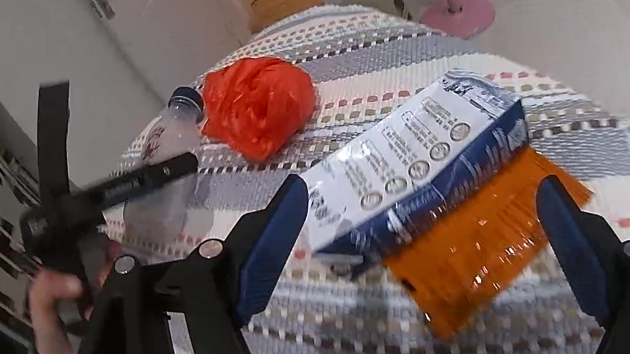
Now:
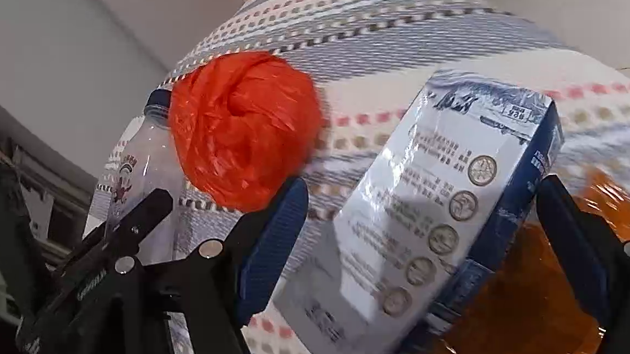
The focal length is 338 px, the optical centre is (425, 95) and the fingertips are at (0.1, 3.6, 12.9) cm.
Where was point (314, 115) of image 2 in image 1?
[310, 101]
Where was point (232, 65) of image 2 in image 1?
[254, 62]
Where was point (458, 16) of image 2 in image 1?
[413, 37]
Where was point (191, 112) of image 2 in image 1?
[222, 87]
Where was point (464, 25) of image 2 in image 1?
[417, 43]
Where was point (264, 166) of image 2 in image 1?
[273, 125]
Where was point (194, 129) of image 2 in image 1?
[224, 98]
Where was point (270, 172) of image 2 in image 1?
[277, 129]
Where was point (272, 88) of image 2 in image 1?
[283, 76]
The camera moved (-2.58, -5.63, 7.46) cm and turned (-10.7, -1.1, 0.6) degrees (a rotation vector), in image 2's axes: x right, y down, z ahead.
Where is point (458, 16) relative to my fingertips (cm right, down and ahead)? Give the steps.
Match in image 1: (413, 37)
Lens distortion: small
Corrected for the turn = (413, 37) rotated by (10.7, 1.1, -0.6) degrees = (418, -31)
Shift in y = -31 - 16 = -47 px
Pixels from centre = -31 - 95 = -126 px
Depth = (focal length * move down - pixels from centre * move ahead) / shift = (338 * (-5.63) - (-126) * 7.46) / (-47) = (-1902.94 - (-939.96)) / (-47) = -962.98 / (-47) = 20.5 cm
Right of the camera = (x - centre x) * depth / focal length = (458 - 425) * 20.5 / 338 = 2.0 cm
Down from the camera = (y - centre y) * depth / focal length = (16 - 95) * 20.5 / 338 = -4.8 cm
Offset = (right, down, depth) - fingertips = (2.0, -4.8, 20.5) - (0.1, 3.6, 12.9) = (1.9, -8.4, 7.6) cm
Would closing now pinch that exact spot? no
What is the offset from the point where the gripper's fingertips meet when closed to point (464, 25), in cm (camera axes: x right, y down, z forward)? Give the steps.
Match in image 1: (417, 43)
Lens distortion: small
Corrected for the turn = (417, 43) rotated by (10.7, 1.1, -0.6) degrees = (422, -24)
Shift in y = -24 - 25 = -49 px
Pixels from centre = -24 - 95 = -119 px
Depth = (focal length * move down - pixels from centre * move ahead) / shift = (338 * (-5.63) - (-119) * 7.46) / (-49) = (-1902.94 - (-887.74)) / (-49) = -1015.2 / (-49) = 20.7 cm
Right of the camera ≈ 2.5 cm
Down from the camera ≈ -4.4 cm
Offset = (right, down, depth) - fingertips = (2.5, -4.4, 20.7) - (0.1, 3.6, 12.9) = (2.4, -8.0, 7.8) cm
Would closing now pinch that exact spot? no
